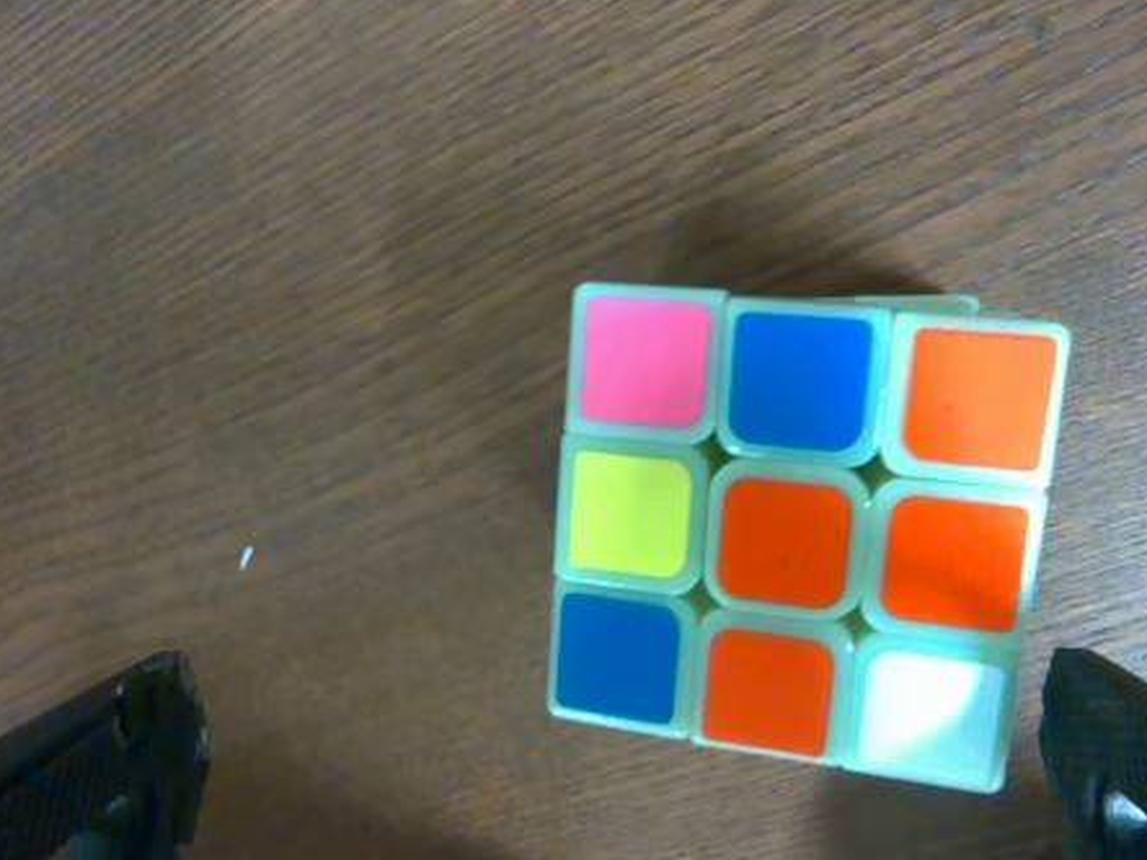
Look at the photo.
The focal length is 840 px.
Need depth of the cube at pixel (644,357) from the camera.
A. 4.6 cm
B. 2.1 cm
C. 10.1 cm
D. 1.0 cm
C. 10.1 cm
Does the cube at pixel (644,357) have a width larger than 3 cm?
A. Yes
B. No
B. No
